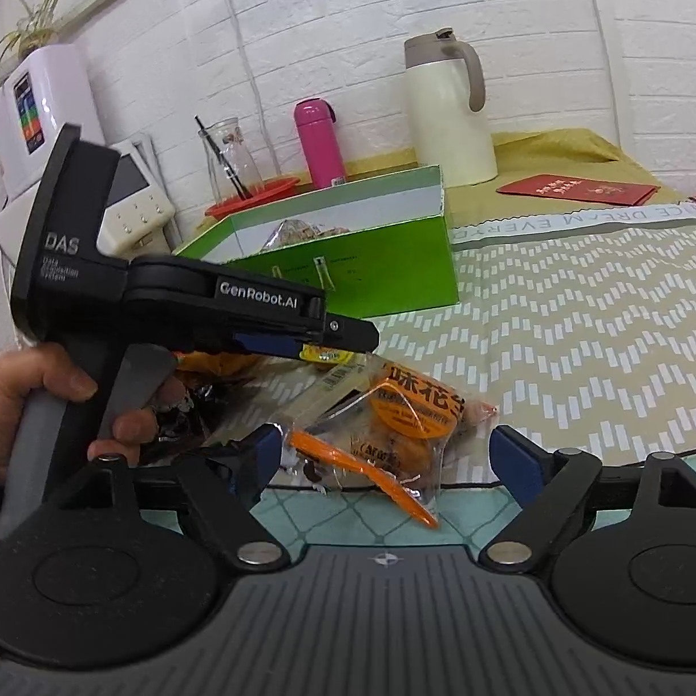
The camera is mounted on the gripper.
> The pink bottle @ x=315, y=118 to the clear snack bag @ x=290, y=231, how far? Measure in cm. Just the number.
41.7
